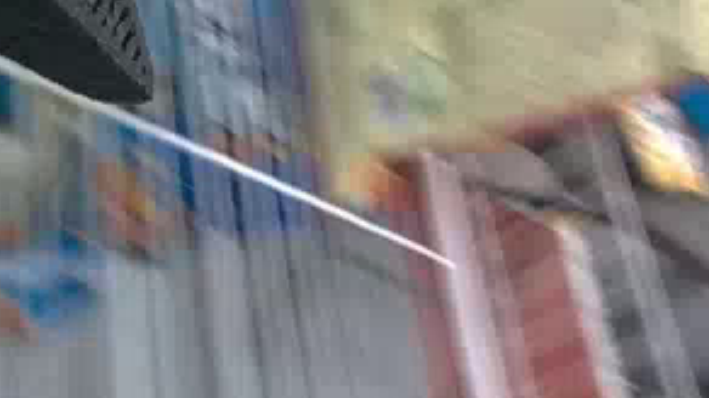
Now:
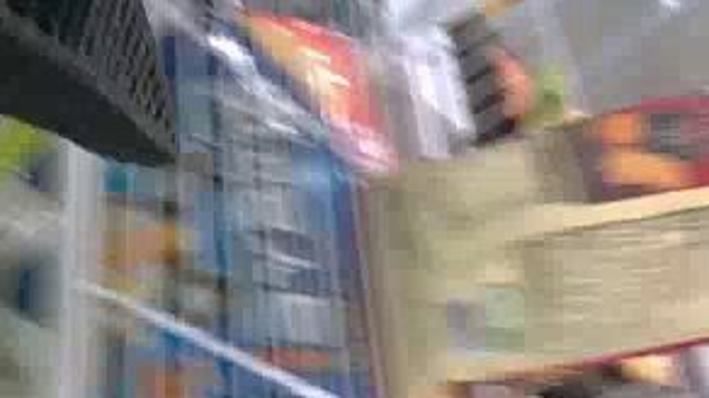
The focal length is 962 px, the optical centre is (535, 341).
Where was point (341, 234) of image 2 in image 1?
[274, 13]
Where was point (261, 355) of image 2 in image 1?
[208, 142]
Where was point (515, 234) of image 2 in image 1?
[436, 0]
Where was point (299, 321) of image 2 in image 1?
[244, 108]
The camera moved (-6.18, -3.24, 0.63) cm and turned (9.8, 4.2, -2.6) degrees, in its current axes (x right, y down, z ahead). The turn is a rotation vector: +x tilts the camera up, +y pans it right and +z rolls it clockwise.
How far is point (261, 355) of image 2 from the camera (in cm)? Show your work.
Same point in image 1: (208, 142)
Lens distortion: small
Corrected for the turn = (208, 142) rotated by (-9.8, -4.2, 2.6) degrees = (141, 290)
Disparity in x = 141 - 261 = -120 px
Pixels from centre = 141 - 535 = -394 px
Depth = (focal length × move right - pixels from centre × move ahead) / disparity = (962 × (-6.18) - (-394) × 0.63) / (-120) = (-5945.16 - (-248.22)) / (-120) = -5696.94 / (-120) = 47.5 cm
